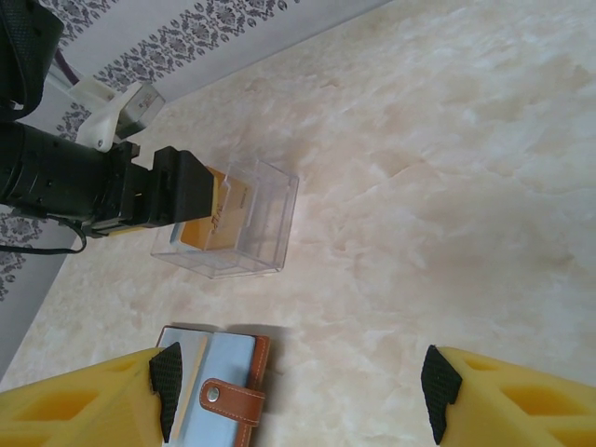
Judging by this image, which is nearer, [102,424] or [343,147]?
[102,424]

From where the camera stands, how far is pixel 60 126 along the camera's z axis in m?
0.729

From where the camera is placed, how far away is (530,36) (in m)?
0.300

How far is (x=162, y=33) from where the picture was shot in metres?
0.606

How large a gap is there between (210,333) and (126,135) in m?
0.189

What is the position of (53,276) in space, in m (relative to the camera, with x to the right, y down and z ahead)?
(-0.468, 0.093, 0.693)

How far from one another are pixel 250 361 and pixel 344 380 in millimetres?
73

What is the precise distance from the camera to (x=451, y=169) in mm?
284

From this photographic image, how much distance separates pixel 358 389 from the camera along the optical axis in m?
0.246

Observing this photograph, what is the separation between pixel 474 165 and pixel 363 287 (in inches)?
4.89

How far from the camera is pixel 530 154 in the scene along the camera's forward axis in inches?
9.96

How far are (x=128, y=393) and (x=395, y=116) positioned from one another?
33.2cm

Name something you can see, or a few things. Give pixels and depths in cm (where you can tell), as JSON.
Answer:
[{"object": "orange card", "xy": [209, 222]}, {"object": "box", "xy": [255, 219], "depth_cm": 39.2}]

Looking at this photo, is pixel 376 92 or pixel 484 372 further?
pixel 376 92

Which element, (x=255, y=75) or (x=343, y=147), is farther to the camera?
(x=255, y=75)

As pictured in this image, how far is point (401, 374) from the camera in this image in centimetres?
23.4

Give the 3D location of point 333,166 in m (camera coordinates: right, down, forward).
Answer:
(0.035, -0.060, 0.361)

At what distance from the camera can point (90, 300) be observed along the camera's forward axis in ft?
1.707
